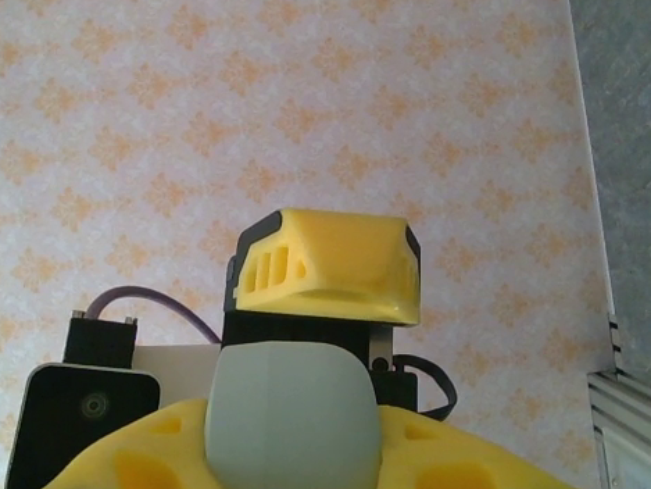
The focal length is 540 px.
Prompt: Quick check: how far is the point at (507, 485) from the case at (283, 425)?
Response: 3.1cm

Prompt: how far away is the case at (283, 425) from the camera in this shot
Response: 8.0cm

Prompt: Please tell me the depth of the point at (507, 485) as seen from the camera.
Response: 7.0cm

Prompt: How much distance separates the camera from the point at (561, 157)?
Response: 73.4cm

